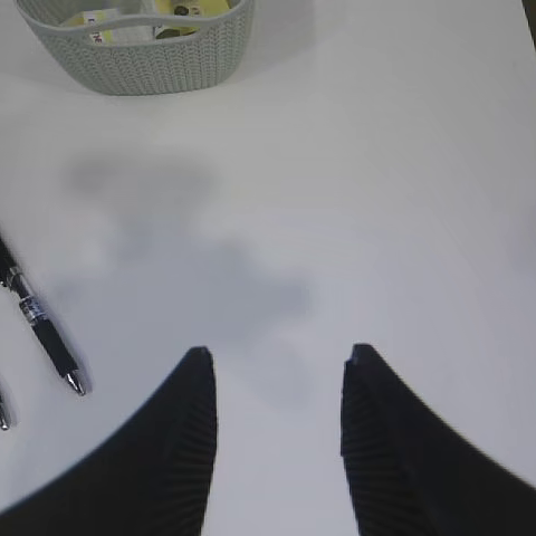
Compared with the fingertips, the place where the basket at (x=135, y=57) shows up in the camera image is higher.
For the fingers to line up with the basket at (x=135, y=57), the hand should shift 85mm to the left.
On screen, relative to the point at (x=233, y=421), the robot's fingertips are higher.
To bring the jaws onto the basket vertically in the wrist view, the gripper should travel 38mm up.
